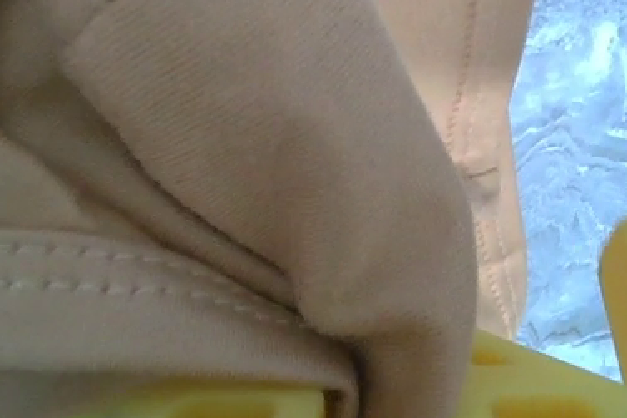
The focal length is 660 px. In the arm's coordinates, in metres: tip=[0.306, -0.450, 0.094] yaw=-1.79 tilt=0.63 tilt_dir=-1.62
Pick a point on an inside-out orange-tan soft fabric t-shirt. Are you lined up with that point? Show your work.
Inside-out orange-tan soft fabric t-shirt: pixel (183, 0)
Where the gripper would land if lowered vertically: (195, 179)
Offset right in the picture ~ -0.022 m
Offset up in the picture ~ 0.053 m
Picture right, in the arm's axes = (cos(yaw), sin(yaw)) = (cos(-1.79), sin(-1.79)) = (-0.217, -0.976)
Picture up, in the arm's axes = (-sin(yaw), cos(yaw)) = (0.976, -0.217)
Move = offset right * picture right + offset up * picture up = -0.022 * (-0.217, -0.976) + 0.053 * (0.976, -0.217) = (0.057, 0.010) m
Target = tip + move = (0.306, -0.450) + (0.057, 0.010) = (0.363, -0.440) m
Length of the move = sqrt(0.057**2 + 0.010**2) = 0.058 m
Lined up (within 0.02 m)? 0.058 >= 0.02, so no
